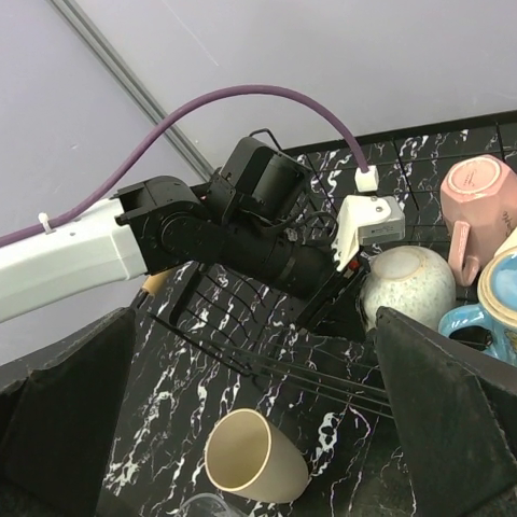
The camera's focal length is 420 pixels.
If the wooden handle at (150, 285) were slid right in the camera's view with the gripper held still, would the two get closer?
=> yes
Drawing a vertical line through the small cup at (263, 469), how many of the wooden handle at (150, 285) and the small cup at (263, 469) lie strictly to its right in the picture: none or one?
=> none
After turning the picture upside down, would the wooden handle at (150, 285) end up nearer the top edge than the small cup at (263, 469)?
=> no
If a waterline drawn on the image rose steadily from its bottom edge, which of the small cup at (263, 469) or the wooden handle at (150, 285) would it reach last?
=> the wooden handle
